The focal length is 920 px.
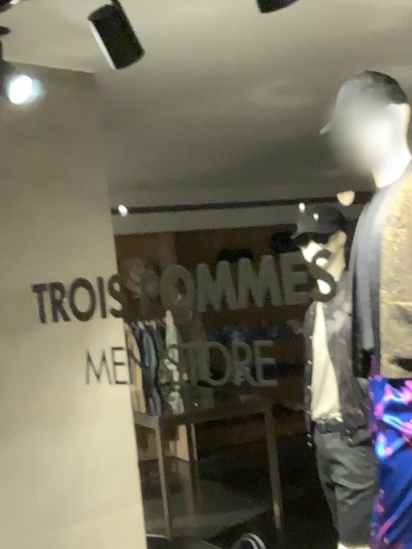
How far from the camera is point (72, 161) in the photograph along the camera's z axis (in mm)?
3863

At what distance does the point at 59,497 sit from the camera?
361 centimetres

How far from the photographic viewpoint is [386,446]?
249 cm

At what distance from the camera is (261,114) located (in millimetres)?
4925

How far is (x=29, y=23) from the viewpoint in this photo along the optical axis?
3.09 metres

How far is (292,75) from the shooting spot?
13.9 feet

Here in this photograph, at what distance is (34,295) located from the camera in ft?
12.0

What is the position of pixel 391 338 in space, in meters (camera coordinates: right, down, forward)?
(0.50, 0.17, 2.47)

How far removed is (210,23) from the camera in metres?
3.32

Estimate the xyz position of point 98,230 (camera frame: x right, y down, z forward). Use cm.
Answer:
(-45, -18, 393)

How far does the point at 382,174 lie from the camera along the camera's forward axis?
255 centimetres
